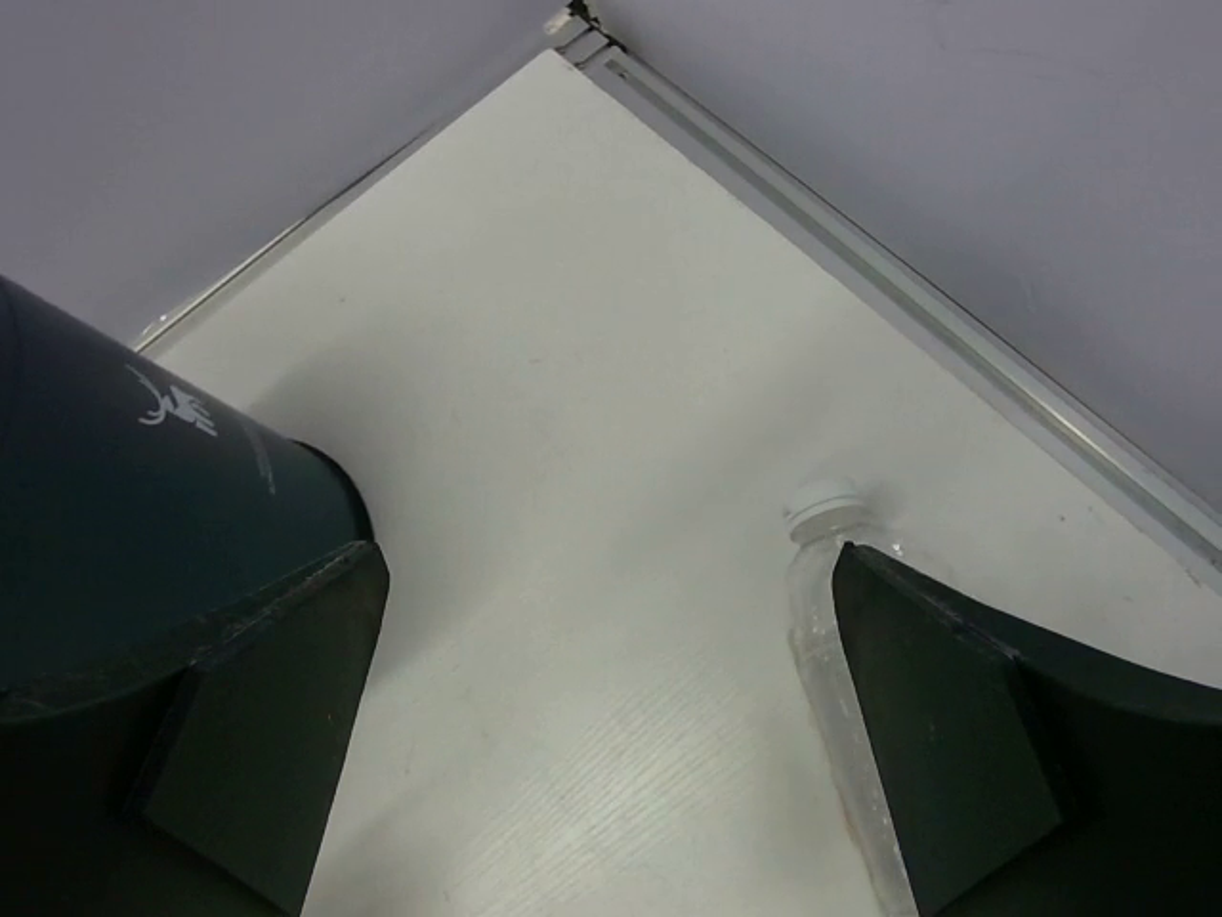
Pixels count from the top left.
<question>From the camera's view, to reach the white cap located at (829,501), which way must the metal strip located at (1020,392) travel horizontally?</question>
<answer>left</answer>
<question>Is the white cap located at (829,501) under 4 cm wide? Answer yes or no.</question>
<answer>yes</answer>
